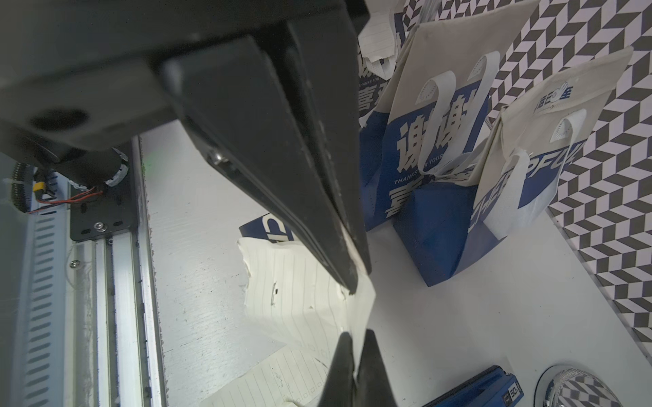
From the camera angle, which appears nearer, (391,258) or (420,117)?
(420,117)

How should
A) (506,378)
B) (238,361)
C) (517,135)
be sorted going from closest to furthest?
(517,135) < (238,361) < (506,378)

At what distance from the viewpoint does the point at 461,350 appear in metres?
0.353

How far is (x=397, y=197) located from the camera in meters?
0.331

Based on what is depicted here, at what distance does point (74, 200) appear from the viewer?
306 millimetres

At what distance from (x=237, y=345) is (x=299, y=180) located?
310mm

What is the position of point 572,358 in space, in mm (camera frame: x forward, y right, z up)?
(385, 399, -236)

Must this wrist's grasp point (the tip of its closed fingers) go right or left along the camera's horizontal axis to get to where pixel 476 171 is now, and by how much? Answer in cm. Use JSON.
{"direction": "right", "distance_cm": 11.8}

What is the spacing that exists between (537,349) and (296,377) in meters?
0.394

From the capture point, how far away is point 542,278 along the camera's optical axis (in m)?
0.435

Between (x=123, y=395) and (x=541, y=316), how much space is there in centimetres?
62.0

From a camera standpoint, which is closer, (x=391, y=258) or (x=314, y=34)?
(x=314, y=34)

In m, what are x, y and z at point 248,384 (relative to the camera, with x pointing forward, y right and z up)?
(0.281, -0.111, -0.202)

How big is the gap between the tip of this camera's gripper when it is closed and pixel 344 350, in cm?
1.7

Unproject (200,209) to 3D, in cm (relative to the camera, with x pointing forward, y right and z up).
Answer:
(35.4, -21.4, 0.1)

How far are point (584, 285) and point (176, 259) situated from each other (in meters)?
0.723

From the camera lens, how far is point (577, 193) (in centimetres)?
42.6

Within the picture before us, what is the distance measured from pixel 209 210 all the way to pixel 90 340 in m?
0.191

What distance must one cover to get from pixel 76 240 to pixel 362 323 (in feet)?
1.349

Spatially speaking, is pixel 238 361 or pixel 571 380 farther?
pixel 571 380

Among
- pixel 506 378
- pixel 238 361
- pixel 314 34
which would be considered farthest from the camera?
pixel 506 378

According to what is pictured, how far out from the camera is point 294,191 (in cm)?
6.8

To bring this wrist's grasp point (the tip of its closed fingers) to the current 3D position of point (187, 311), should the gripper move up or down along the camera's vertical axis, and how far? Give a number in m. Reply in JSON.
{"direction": "down", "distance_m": 0.074}

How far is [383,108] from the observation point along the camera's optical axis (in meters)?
0.226

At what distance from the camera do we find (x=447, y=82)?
0.707 feet

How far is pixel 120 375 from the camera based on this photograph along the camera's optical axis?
10.32 inches

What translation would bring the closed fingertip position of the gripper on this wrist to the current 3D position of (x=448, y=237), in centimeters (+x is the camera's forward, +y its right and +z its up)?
(17.5, 12.6, 2.1)
